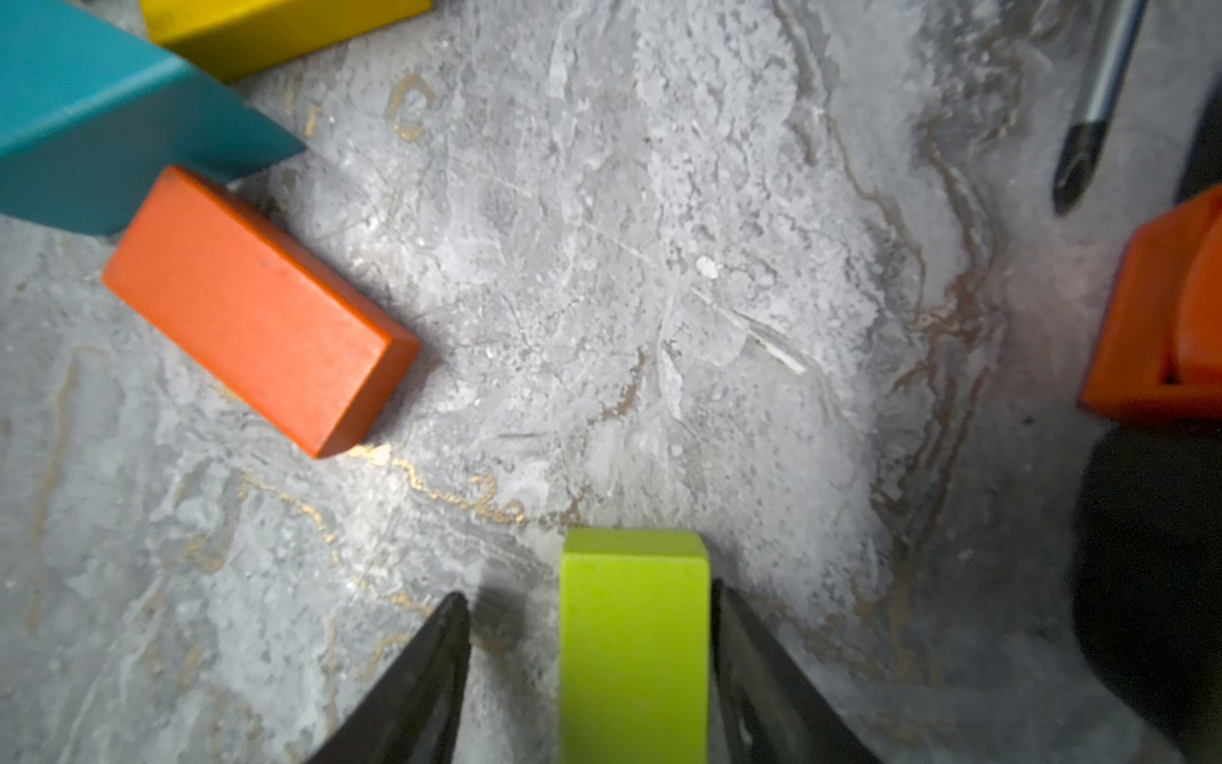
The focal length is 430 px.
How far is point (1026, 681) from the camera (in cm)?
9.3
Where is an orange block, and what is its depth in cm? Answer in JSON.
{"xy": [210, 272], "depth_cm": 8.5}
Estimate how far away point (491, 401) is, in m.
0.10
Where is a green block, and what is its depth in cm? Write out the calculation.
Position in the image: (634, 577)
Edges: (560, 646), (709, 647)
Size in the image = sqrt((709 - 560)^2 + (647 - 646)^2) = 149 px
Physical size: about 2.8 cm
Distance from the camera = focal length * physical size / size in the image = 430 * 2.8 / 149 = 8.1 cm
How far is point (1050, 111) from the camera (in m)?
0.09
